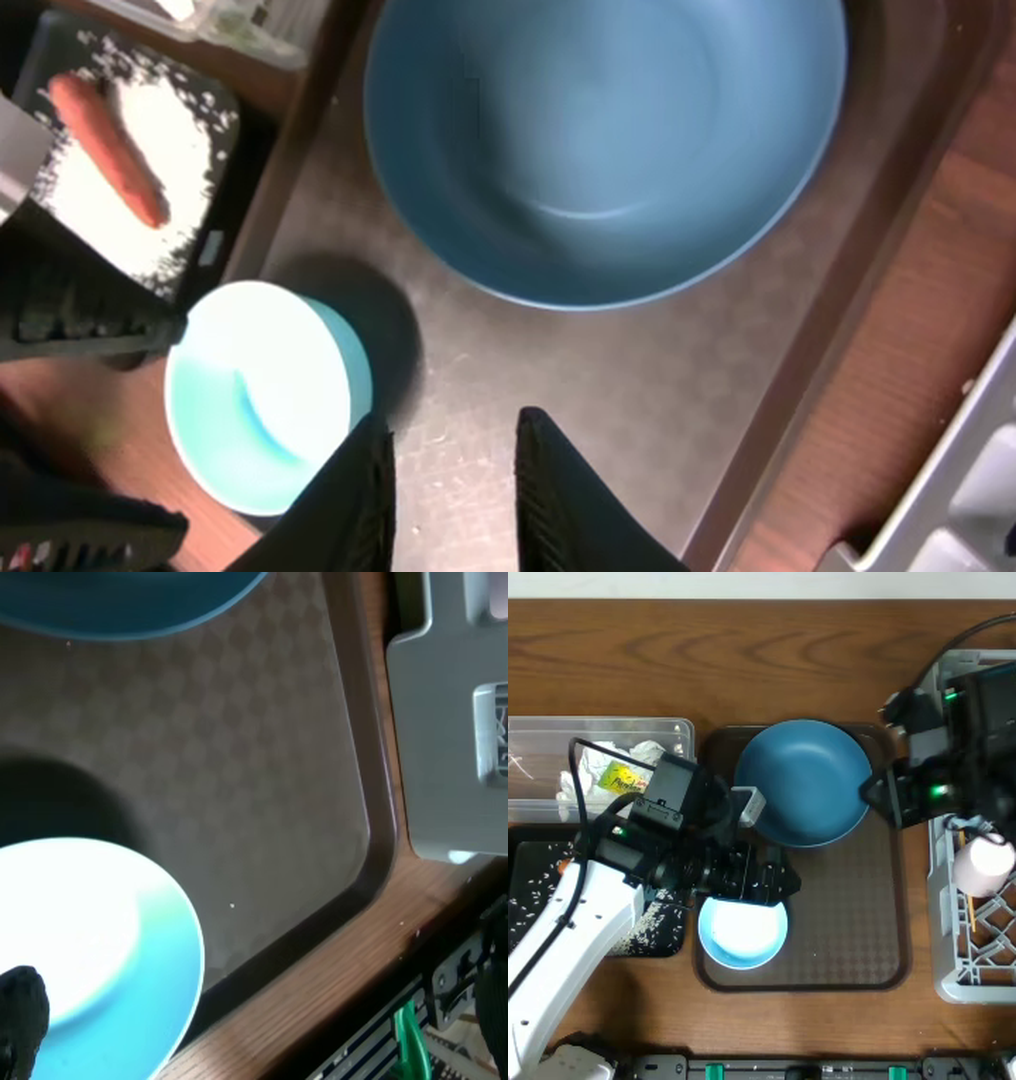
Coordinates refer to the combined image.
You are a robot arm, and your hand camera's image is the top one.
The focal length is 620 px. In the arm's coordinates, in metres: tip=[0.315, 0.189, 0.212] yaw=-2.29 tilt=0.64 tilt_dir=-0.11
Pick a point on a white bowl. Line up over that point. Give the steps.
White bowl: at (265, 401)
Where the gripper would land: (620, 346)
Error right in the picture ≈ -0.208 m
Error up in the picture ≈ -0.041 m
Picture right, in the arm's axes = (cos(yaw), sin(yaw)) = (cos(-2.29), sin(-2.29)) = (-0.659, -0.752)
Picture up, in the arm's axes = (-sin(yaw), cos(yaw)) = (0.752, -0.659)
Move = error right · picture right + error up · picture up = -0.208 · (-0.659, -0.752) + (-0.041) · (0.752, -0.659) = (0.106, 0.183) m
Target = tip + move = (0.315, 0.189) + (0.106, 0.183) = (0.421, 0.372) m
Distance to move = √(0.106² + 0.183²) = 0.211 m
Lined up before the move (within 0.02 m)? 0.211 ≥ 0.02, so no
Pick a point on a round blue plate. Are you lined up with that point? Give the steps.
Round blue plate: at (600, 87)
Where the gripper would land: (620, 346)
Error right in the picture ≈ -0.007 m
Error up in the picture ≈ 0.126 m
Picture right, in the arm's axes = (cos(yaw), sin(yaw)) = (cos(-2.29), sin(-2.29)) = (-0.659, -0.752)
Picture up, in the arm's axes = (-sin(yaw), cos(yaw)) = (0.752, -0.659)
Move = error right · picture right + error up · picture up = -0.007 · (-0.659, -0.752) + 0.126 · (0.752, -0.659) = (0.099, -0.078) m
Target = tip + move = (0.315, 0.189) + (0.099, -0.078) = (0.414, 0.111) m
Distance to move = √(0.099² + (-0.078)²) = 0.126 m
Lined up (within 0.02 m)? 0.126 ≥ 0.02, so no
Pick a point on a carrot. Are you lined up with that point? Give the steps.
Carrot: at (104, 144)
Where the gripper would land: (620, 346)
Error right in the picture ≈ -0.325 m
Error up in the picture ≈ 0.121 m
Picture right, in the arm's axes = (cos(yaw), sin(yaw)) = (cos(-2.29), sin(-2.29)) = (-0.659, -0.752)
Picture up, in the arm's axes = (-sin(yaw), cos(yaw)) = (0.752, -0.659)
Move = error right · picture right + error up · picture up = -0.325 · (-0.659, -0.752) + 0.121 · (0.752, -0.659) = (0.305, 0.165) m
Target = tip + move = (0.315, 0.189) + (0.305, 0.165) = (0.620, 0.354) m
Distance to move = √(0.305² + 0.165²) = 0.347 m
Lined up (within 0.02 m)? 0.347 ≥ 0.02, so no
